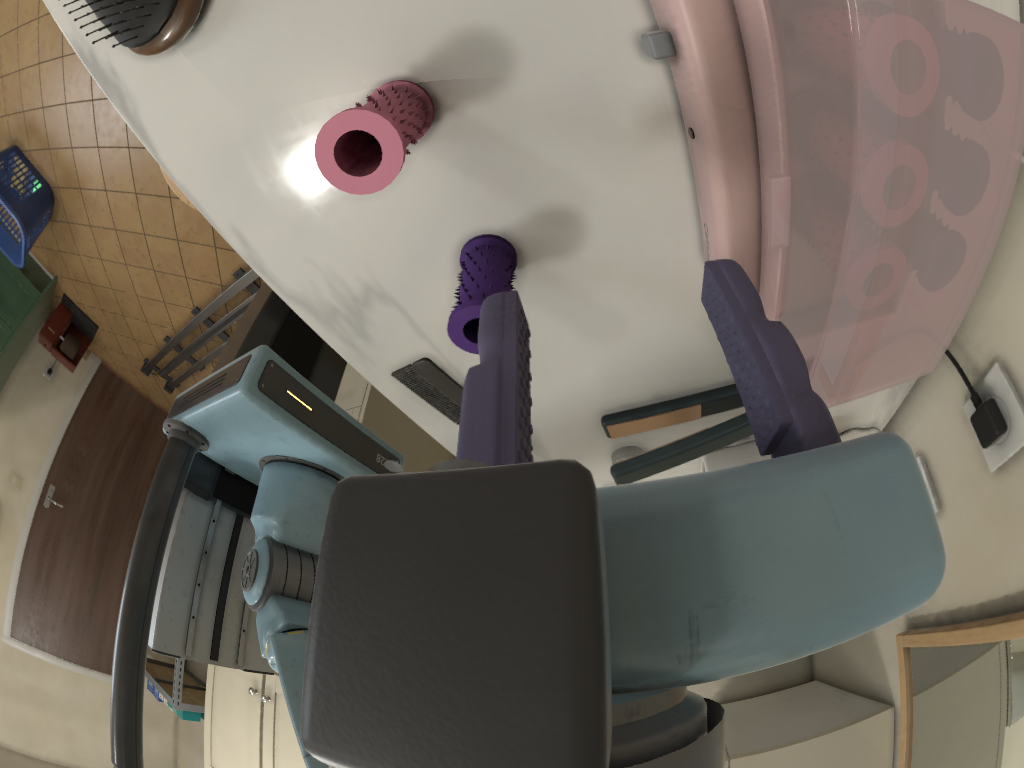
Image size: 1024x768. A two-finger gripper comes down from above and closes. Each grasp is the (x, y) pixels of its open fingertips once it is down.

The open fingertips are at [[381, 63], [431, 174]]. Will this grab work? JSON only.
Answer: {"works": true}

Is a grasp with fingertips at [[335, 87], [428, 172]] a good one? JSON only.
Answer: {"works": true}

